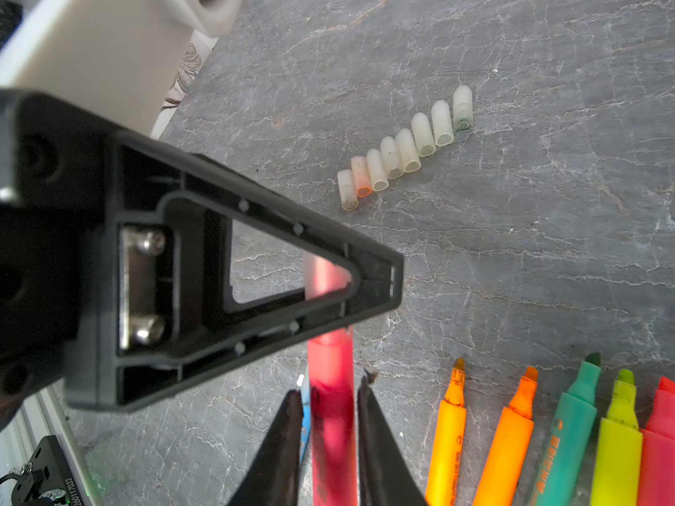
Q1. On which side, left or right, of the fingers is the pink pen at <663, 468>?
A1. right

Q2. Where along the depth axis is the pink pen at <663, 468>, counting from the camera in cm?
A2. about 12.9 centimeters

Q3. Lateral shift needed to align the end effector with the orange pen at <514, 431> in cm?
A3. 10.4 centimeters to the right

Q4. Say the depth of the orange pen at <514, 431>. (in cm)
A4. about 15.7 centimeters

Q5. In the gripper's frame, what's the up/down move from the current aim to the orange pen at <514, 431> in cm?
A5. 7.0 centimeters down

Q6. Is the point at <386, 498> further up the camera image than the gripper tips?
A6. no

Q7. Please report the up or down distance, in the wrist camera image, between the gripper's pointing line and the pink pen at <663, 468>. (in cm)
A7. 5.7 centimeters down

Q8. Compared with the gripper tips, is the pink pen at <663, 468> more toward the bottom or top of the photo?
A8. bottom

